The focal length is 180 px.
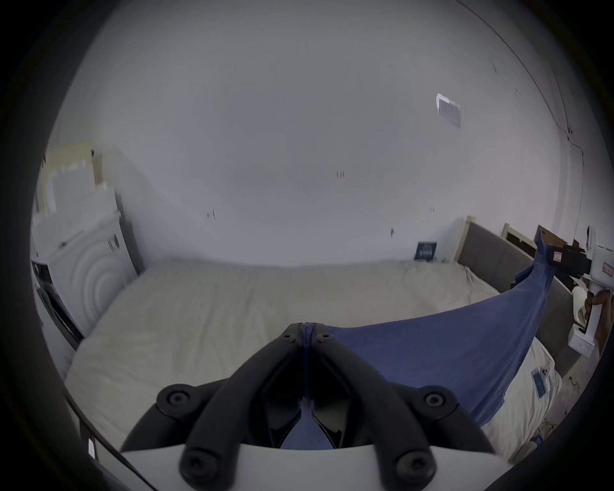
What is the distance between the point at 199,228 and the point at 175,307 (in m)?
0.451

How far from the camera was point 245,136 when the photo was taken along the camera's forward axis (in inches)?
27.42

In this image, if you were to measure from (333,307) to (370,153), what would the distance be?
2.383ft

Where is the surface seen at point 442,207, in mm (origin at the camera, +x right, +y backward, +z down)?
(852, -923, -243)

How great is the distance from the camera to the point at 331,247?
0.976m

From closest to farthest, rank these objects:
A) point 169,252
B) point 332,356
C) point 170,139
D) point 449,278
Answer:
point 332,356, point 170,139, point 449,278, point 169,252

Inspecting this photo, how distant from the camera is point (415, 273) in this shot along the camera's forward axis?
0.885 m

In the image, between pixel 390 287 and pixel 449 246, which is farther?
pixel 449 246

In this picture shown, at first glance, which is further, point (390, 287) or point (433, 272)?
point (433, 272)

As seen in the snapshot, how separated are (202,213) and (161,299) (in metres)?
0.478

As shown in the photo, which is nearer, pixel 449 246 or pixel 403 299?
pixel 403 299

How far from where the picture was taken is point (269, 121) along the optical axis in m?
0.675

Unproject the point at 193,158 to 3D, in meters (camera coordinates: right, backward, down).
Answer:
(-0.554, -0.706, -0.430)

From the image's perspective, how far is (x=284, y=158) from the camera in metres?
0.760

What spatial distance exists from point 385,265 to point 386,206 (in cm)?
33.5

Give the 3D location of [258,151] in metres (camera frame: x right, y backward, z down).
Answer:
(-0.223, -0.735, -0.432)

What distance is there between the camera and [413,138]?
73.8 cm

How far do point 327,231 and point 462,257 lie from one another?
967 millimetres

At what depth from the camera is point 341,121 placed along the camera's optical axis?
2.293 ft

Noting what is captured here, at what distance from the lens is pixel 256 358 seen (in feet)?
0.231

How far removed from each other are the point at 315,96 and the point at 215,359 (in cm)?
108.3

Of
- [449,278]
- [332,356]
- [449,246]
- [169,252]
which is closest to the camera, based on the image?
[332,356]

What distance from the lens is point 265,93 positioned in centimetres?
61.0
